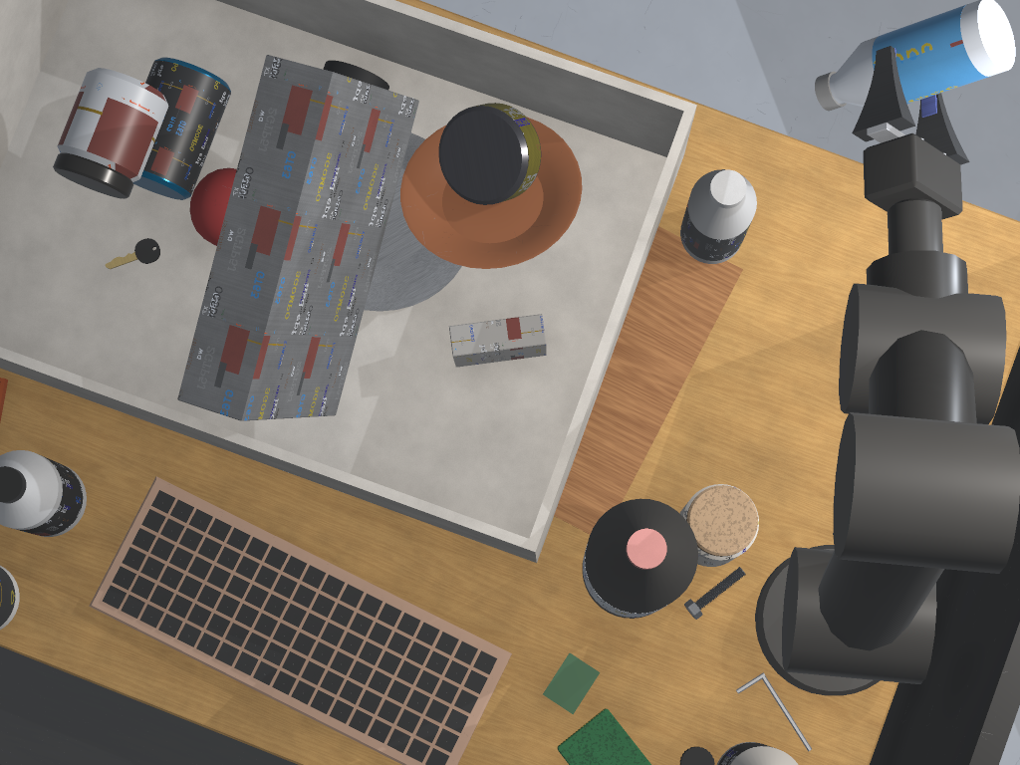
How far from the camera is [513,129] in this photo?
5.764 feet

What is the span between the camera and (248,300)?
165.4 cm

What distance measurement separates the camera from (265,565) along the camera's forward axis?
186.3cm

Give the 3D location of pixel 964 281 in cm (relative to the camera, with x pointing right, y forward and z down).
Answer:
(34.7, 159.1, -7.7)

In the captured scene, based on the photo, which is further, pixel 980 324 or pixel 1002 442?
pixel 980 324

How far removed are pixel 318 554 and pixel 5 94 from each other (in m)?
0.501

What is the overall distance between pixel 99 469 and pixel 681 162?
603 mm

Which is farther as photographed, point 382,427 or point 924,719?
point 382,427

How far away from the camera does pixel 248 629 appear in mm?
1855

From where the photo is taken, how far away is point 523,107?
1.927 meters

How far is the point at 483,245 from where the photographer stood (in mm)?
1793

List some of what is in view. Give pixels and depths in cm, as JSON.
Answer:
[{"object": "keyboard", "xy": [300, 630], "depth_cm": 185.4}, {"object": "can", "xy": [183, 126], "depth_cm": 183.8}]

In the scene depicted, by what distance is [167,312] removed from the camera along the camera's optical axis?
1.908 m

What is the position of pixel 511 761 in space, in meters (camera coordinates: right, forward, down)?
(0.001, 1.848, 0.336)

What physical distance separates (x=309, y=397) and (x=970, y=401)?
572 mm

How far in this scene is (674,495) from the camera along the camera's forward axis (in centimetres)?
187.8

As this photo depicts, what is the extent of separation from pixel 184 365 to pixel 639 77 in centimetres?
101.5

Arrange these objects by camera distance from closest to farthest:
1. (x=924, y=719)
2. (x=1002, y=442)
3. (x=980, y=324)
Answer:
1. (x=1002, y=442)
2. (x=980, y=324)
3. (x=924, y=719)
